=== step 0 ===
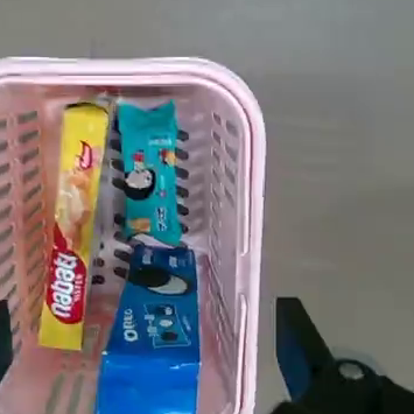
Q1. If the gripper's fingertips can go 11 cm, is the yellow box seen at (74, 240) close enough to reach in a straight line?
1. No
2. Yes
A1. 1

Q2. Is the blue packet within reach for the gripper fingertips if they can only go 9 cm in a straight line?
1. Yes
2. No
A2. 2

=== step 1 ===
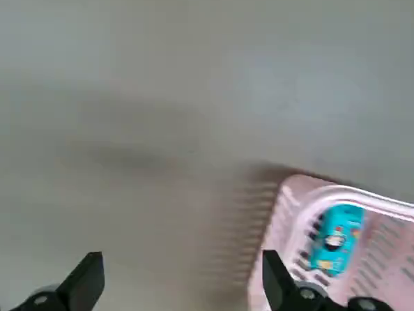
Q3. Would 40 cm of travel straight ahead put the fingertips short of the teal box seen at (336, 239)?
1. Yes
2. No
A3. 2

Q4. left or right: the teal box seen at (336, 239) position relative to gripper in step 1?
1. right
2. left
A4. 1

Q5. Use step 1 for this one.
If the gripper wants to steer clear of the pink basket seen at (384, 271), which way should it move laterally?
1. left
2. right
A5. 1

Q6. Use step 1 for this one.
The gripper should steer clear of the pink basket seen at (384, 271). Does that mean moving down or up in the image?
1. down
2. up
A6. 2

